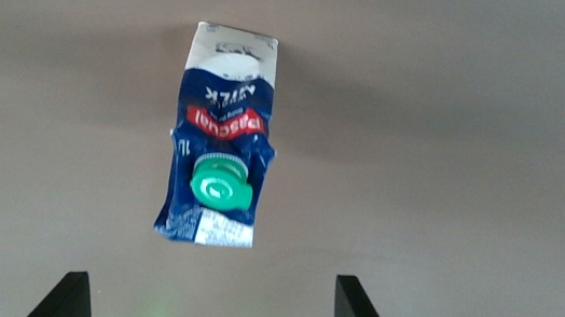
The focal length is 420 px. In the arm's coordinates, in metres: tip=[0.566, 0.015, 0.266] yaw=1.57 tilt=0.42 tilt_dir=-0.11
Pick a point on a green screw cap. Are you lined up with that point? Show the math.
Green screw cap: at (221, 188)
Spot straight below the gripper: (228, 174)
Offset right in the image ≈ -0.005 m
Offset up in the image ≈ -0.010 m
Image right, in the arm's axes = (cos(yaw), sin(yaw)) = (cos(1.57), sin(1.57)) = (0.001, 1.000)
Image up, in the arm's axes = (-sin(yaw), cos(yaw)) = (-1.000, 0.001)
Move = offset right × image right + offset up × image up = -0.005 × (0.001, 1.000) + (-0.010) × (-1.000, 0.001) = (0.010, -0.005) m
Goal = tip + move = (0.566, 0.015) + (0.010, -0.005) = (0.576, 0.010) m
Length of the move = √(0.010² + (-0.005)²) = 0.011 m
Lined up (within 0.02 m)? 0.011 < 0.02, so yes
